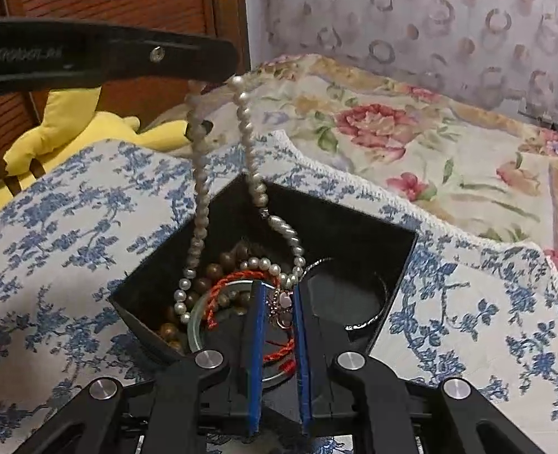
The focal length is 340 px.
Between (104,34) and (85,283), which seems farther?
(85,283)

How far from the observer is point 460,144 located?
88.4cm

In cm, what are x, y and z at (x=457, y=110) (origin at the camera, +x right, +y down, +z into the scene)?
(62.0, -39.7, 101.8)

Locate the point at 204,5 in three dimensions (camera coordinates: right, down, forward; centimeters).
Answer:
(-27.4, -79.8, 102.9)

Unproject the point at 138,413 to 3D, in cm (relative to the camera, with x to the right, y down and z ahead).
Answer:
(-3.2, 4.3, 6.5)

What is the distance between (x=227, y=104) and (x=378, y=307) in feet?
3.02

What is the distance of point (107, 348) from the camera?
0.20m

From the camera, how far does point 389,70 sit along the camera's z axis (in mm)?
1771

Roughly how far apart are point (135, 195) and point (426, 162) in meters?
0.74

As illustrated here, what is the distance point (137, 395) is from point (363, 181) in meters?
0.72

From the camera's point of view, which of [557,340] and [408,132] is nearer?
[557,340]

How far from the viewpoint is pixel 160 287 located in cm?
19.9

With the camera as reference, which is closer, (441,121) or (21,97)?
(21,97)

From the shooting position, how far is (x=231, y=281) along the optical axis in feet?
0.68

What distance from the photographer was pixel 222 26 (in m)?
1.17

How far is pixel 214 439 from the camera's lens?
0.16 m

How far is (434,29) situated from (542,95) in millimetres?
703

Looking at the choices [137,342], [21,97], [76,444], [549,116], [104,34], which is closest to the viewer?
[76,444]

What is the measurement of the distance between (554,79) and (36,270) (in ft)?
6.92

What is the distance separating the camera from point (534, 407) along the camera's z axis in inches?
5.87

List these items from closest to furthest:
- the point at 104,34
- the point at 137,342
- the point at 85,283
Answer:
the point at 104,34, the point at 137,342, the point at 85,283

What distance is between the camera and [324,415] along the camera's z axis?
0.07 m

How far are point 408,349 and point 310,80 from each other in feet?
3.69
